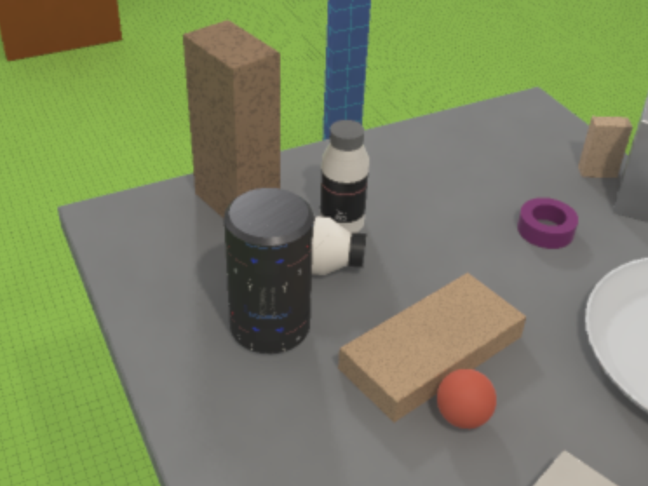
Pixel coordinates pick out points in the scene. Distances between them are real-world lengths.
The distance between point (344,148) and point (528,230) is 0.193 meters.
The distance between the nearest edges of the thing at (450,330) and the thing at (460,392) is 0.006 meters.
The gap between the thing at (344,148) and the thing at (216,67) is 0.038 meters.
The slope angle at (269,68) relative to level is 90°.
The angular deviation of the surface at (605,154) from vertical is 0°.
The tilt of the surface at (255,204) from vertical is 90°.
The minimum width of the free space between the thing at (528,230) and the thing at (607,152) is 0.076 meters.
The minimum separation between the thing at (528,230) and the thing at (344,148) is 0.145 meters.
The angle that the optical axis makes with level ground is 41°.
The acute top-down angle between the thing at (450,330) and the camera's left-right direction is 39°.
